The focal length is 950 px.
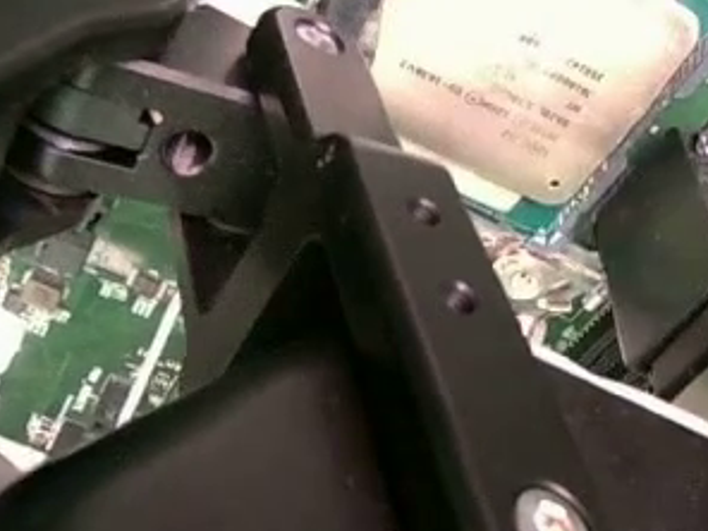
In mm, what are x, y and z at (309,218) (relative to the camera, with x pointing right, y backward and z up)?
(-4, -97, 5)

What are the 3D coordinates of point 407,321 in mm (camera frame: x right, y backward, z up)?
(5, -77, -5)

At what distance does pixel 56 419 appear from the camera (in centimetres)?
21.5

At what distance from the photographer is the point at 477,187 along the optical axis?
0.512 ft

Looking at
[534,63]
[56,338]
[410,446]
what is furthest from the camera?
[56,338]

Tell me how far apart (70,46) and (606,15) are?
0.076 meters

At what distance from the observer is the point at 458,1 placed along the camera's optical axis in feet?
0.447

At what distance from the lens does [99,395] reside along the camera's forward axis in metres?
0.208

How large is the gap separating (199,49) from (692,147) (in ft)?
0.248

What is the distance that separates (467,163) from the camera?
15.3cm

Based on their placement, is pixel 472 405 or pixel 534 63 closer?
pixel 472 405

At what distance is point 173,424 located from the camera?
0.071 metres

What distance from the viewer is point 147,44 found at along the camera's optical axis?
0.352ft

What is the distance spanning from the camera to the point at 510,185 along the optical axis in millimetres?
155

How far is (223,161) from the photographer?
11.4 centimetres

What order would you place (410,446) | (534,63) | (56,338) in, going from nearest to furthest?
(410,446) < (534,63) < (56,338)

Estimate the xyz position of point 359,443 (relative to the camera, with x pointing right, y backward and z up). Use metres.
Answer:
(0.001, -0.075, -0.014)

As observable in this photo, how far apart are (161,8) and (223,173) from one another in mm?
20

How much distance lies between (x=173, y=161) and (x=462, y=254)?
4.2 cm

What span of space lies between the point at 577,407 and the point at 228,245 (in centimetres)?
5.3

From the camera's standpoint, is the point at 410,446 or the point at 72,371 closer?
the point at 410,446

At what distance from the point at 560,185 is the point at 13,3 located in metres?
0.091
